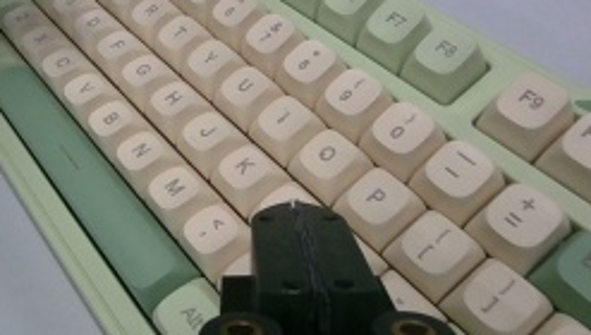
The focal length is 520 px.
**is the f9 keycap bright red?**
no, it's cream

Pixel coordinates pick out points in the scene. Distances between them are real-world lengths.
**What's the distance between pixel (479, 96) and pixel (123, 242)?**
The distance is about 10.9 cm.

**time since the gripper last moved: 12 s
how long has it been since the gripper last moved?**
it's been 12 seconds since the gripper last moved.

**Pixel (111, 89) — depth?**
Around 17.6 cm.

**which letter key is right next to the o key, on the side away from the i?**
the p key

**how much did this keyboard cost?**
i can't tell the price from the photo.

